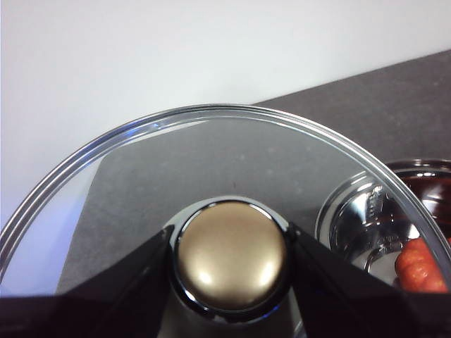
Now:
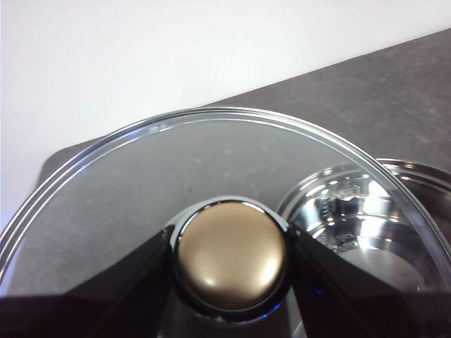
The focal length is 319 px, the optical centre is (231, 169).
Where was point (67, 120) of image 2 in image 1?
[122, 113]
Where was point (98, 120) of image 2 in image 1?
hidden
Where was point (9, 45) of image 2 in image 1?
[77, 41]
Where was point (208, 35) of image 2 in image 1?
[259, 36]
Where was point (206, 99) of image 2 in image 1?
[252, 98]
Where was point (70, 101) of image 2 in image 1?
[126, 95]
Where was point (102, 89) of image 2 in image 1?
[156, 85]
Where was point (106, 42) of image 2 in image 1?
[163, 41]
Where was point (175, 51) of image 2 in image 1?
[226, 51]
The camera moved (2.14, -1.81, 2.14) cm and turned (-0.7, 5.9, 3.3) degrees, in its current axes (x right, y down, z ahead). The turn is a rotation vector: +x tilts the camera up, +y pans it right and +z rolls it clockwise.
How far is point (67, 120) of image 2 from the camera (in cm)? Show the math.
Match in image 1: (122, 113)
Lens distortion: small
Without the rotation = (122, 113) rotated by (0.7, -5.9, -3.3) degrees = (80, 114)
Parallax in x = 80 - 67 = 13 px
Pixels from centre = 80 - 231 = -151 px
Depth = (focal length * move right - pixels from centre * move ahead) / parallax = (319 * 2.14 - (-151) * 2.14) / 13 = (682.66 - (-323.14)) / 13 = 1005.8 / 13 = 77.4 cm
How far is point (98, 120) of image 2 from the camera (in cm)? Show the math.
Match in image 1: hidden, so can't triangulate
Depth ~ 79.8 cm
